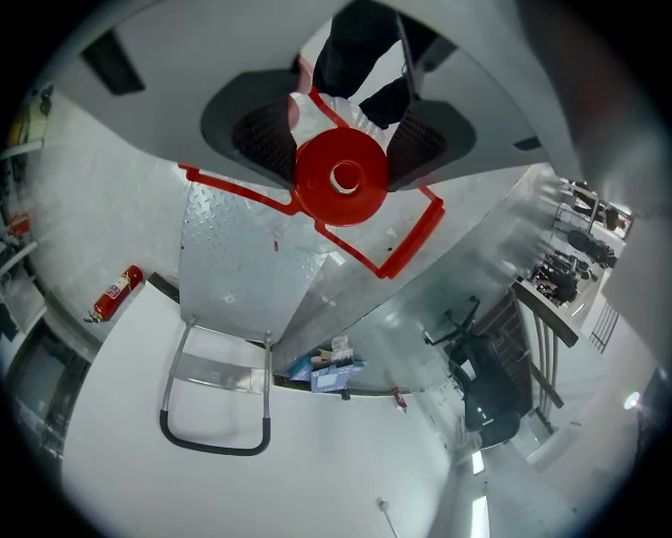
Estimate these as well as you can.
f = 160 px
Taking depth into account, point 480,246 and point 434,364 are 2158 mm apart.
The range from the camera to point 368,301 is 916 mm.
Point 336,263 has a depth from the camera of 971 mm.
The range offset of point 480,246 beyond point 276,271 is 151 mm.
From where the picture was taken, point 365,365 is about 1290 mm away.
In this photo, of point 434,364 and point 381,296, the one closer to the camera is point 381,296.
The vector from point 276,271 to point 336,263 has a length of 386 mm.
